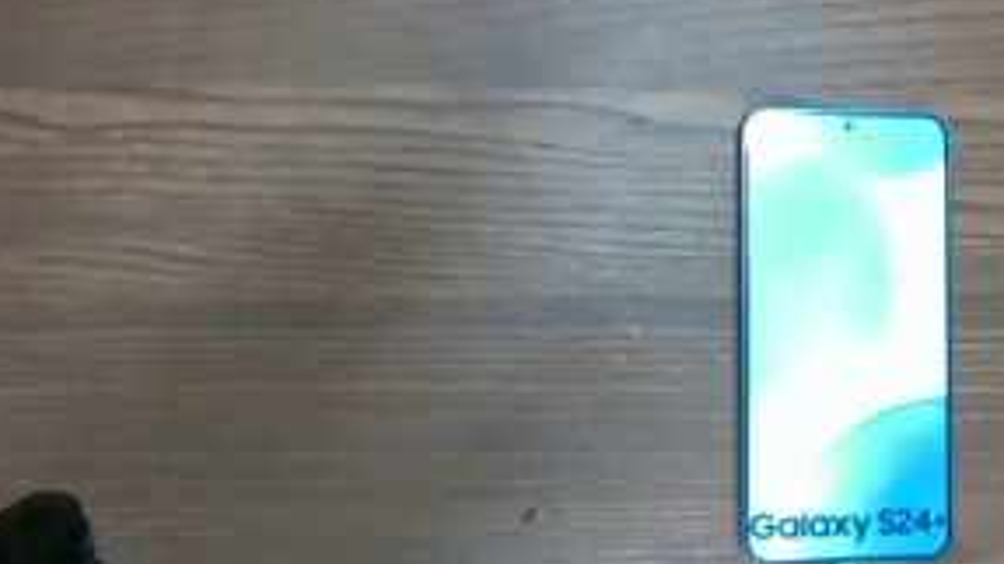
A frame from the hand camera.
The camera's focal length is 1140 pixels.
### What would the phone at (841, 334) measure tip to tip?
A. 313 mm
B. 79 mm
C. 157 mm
C. 157 mm

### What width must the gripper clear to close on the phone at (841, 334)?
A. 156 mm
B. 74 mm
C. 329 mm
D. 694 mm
B. 74 mm

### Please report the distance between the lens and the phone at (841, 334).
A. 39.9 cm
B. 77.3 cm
A. 39.9 cm

